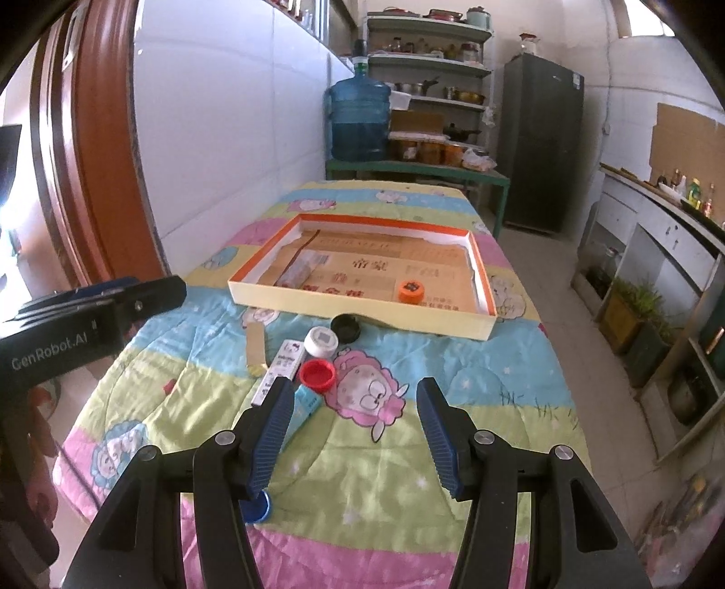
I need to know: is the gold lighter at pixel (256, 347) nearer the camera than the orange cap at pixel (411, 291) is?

yep

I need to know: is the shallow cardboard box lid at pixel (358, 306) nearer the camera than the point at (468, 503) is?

nope

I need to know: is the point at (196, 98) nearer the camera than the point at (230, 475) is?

nope

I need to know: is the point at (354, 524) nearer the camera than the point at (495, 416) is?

yep

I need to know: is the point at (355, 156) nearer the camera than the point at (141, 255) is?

nope

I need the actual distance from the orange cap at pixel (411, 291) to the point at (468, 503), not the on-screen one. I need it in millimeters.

228

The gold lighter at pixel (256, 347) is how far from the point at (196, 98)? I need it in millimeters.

402

